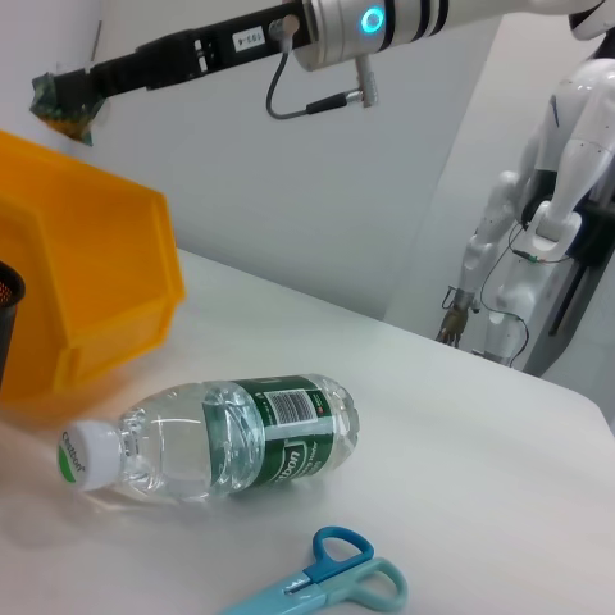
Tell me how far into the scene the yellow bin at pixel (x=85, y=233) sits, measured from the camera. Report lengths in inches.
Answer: Approximately 20.9 inches.
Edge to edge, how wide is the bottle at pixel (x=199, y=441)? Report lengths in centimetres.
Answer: I'd estimate 5.7 centimetres.
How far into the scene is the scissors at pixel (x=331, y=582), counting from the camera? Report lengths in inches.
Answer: The depth is 14.4 inches.
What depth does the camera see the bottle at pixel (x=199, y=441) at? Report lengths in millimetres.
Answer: Roughly 385 millimetres from the viewpoint.
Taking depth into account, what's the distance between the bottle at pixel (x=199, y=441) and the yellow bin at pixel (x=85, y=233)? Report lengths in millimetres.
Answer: Best guess: 204 millimetres.
